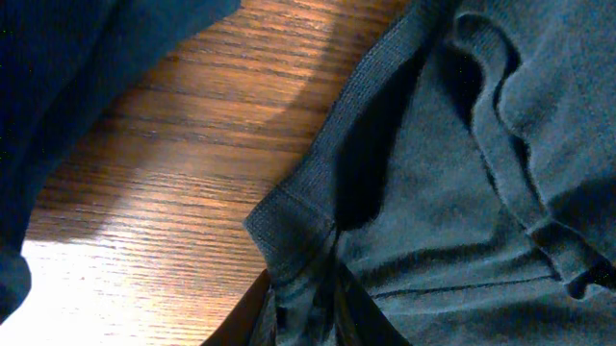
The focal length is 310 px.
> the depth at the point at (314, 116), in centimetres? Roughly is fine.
8
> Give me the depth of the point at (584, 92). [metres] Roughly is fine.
0.09
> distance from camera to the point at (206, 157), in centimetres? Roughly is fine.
8
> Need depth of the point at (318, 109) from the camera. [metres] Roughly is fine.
0.08
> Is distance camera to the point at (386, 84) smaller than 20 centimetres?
Yes.
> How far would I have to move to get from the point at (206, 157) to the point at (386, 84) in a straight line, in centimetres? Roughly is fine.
5
